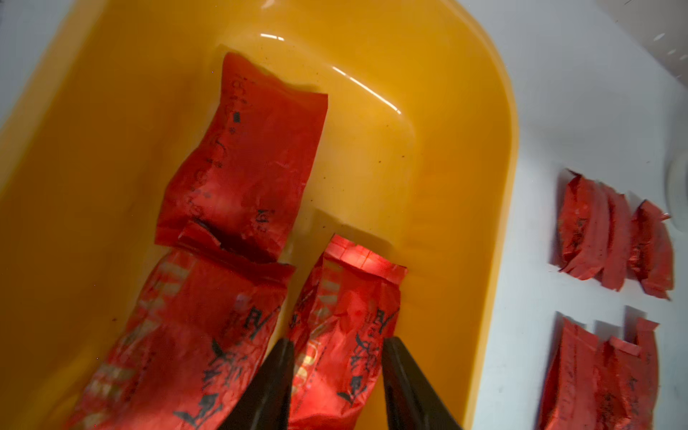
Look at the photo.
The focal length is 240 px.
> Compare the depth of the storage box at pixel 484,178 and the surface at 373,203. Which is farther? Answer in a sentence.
Between the storage box at pixel 484,178 and the surface at 373,203, the object deeper in the scene is the surface at 373,203.
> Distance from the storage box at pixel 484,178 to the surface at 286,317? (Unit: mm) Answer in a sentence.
The surface at 286,317 and the storage box at pixel 484,178 sit about 128 millimeters from each other.
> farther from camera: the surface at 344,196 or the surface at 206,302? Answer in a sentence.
Looking at the surface at 344,196 and the surface at 206,302, the one further back is the surface at 344,196.
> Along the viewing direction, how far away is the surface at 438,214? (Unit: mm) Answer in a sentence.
The distance between the lens and the surface at 438,214 is 144 millimeters.
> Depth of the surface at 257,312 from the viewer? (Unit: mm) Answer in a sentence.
The camera sees the surface at 257,312 at a depth of 107 millimeters.
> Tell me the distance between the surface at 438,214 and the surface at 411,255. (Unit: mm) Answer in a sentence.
The distance of the surface at 438,214 from the surface at 411,255 is about 29 millimeters.
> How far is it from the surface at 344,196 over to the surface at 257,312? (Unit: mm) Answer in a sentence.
The surface at 344,196 and the surface at 257,312 are 78 millimeters apart.
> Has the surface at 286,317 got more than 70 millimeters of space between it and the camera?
yes
